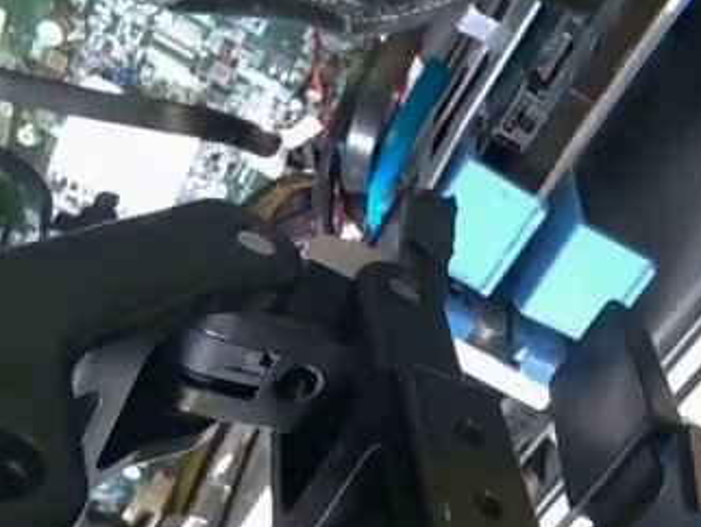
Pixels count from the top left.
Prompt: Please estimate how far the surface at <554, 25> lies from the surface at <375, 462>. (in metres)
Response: 0.117

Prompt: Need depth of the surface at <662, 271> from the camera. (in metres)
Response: 0.217

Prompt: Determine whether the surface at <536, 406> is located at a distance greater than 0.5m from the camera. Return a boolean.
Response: false

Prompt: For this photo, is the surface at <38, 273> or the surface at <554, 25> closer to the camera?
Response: surface at <38, 273>

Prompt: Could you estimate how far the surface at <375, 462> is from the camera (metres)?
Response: 0.091

